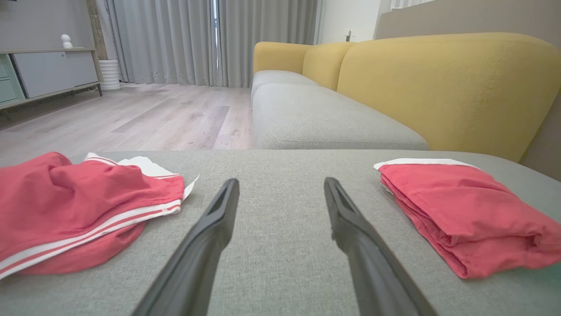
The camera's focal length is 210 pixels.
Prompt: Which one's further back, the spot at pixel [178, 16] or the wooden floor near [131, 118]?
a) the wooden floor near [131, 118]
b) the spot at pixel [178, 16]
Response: b

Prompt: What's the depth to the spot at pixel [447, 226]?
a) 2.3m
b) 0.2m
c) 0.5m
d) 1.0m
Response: b

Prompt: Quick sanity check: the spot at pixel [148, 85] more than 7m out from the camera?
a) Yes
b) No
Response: b

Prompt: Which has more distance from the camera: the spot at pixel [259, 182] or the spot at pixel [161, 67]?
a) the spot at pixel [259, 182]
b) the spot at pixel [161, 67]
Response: b

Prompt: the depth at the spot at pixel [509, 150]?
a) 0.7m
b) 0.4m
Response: a

